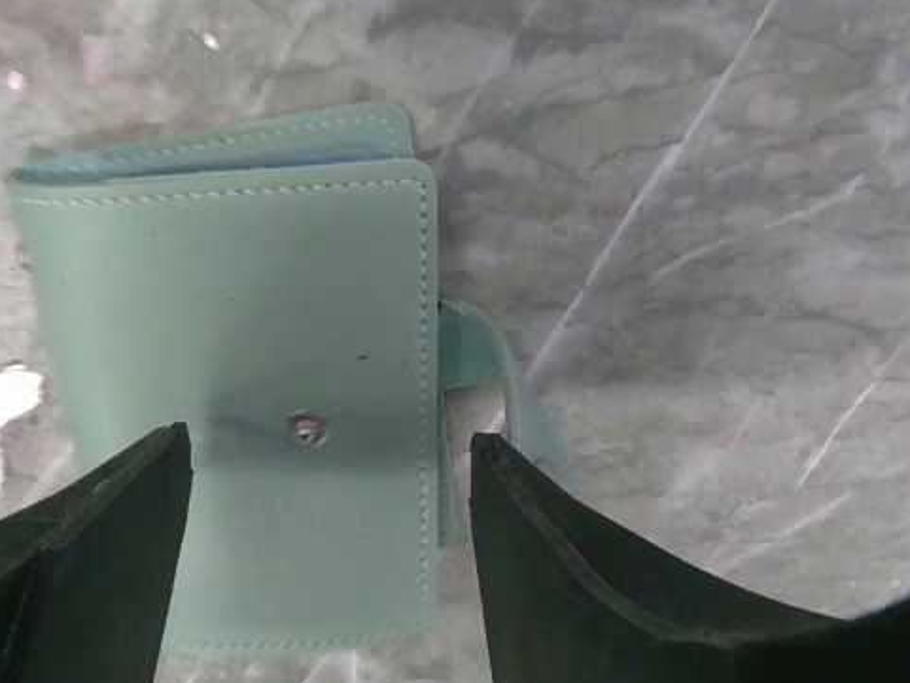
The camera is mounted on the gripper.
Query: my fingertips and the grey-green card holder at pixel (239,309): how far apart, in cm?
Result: 3 cm.
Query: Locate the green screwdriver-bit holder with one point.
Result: There isn't a green screwdriver-bit holder in this view.
